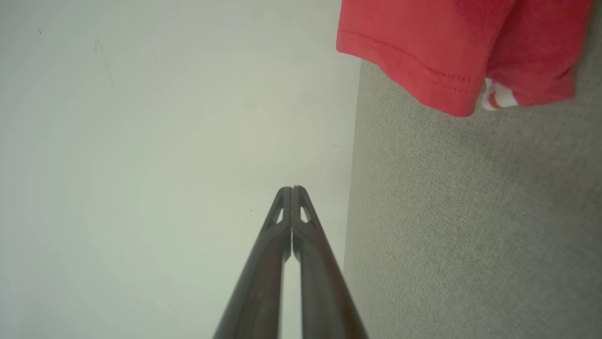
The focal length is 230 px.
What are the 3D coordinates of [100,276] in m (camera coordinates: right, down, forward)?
(-0.646, 0.291, 0.717)

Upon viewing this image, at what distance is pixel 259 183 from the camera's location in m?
0.61

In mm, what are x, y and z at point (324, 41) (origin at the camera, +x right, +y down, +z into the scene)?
(51, -307, 483)

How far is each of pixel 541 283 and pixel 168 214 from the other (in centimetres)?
72.5

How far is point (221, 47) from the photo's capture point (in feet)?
1.60

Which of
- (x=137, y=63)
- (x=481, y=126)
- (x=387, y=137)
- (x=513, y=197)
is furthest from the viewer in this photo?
(x=137, y=63)

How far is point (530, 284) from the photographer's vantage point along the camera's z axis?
4.97 inches

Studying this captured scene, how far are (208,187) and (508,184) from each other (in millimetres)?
604

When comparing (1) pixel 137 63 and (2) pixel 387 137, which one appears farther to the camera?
(1) pixel 137 63

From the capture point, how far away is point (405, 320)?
265 millimetres

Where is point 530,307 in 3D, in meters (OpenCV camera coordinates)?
(0.134, 0.071, 0.127)

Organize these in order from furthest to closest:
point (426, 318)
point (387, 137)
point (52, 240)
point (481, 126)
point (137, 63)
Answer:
point (52, 240)
point (137, 63)
point (387, 137)
point (426, 318)
point (481, 126)

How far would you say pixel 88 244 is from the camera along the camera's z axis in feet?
2.12

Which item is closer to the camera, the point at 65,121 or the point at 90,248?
the point at 65,121

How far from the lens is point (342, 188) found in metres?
0.62

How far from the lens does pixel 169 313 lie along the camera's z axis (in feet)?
2.67

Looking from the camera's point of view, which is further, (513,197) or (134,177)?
(134,177)

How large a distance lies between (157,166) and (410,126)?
59.4 cm

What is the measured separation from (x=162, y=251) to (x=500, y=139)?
0.81 m

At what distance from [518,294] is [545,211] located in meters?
0.06

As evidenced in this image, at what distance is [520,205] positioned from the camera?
0.13 meters

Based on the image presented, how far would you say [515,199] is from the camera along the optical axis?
0.13 meters

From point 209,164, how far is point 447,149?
0.54m
